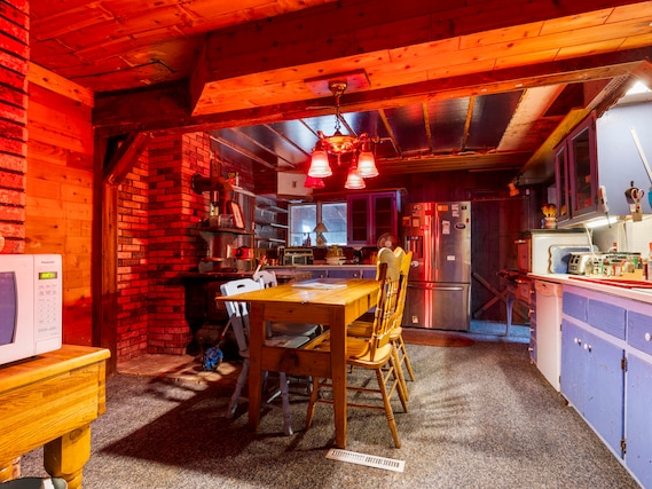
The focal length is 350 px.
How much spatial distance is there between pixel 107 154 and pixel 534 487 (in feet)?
13.0

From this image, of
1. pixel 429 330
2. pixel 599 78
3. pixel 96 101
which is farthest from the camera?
pixel 429 330

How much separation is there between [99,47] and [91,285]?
1981 mm

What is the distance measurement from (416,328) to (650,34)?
414 cm

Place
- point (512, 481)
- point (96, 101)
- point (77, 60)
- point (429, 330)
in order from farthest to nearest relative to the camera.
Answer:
1. point (429, 330)
2. point (96, 101)
3. point (77, 60)
4. point (512, 481)

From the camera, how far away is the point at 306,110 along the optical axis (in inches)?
106

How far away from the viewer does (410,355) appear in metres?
3.72

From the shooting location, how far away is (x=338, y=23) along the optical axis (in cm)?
207

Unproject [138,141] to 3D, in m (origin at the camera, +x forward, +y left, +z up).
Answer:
(3.19, 1.70, 0.93)

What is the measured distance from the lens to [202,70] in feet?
7.96

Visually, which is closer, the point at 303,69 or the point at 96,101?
the point at 303,69

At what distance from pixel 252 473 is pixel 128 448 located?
784 millimetres

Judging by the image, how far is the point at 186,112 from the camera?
2.92 meters

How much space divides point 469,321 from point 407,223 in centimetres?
167

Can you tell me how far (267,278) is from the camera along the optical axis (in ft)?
10.5

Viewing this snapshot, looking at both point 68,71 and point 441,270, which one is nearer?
point 68,71

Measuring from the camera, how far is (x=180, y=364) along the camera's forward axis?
3448 millimetres

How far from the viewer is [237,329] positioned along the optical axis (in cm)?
237

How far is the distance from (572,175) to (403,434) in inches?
108

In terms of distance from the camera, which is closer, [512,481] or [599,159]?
[512,481]

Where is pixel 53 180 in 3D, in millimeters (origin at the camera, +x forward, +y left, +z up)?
(2882, 2219, 523)

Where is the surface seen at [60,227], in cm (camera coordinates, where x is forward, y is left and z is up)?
(294, 221, 14)

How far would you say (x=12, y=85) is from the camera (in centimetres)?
162
